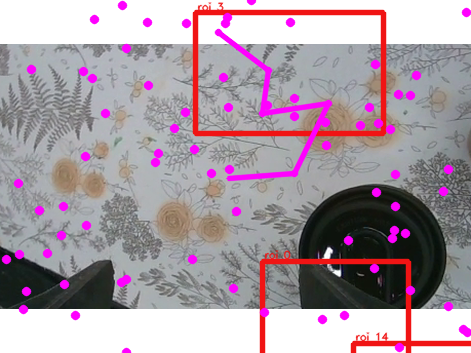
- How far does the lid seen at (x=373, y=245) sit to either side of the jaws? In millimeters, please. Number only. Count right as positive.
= 102
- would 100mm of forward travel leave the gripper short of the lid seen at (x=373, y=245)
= nope
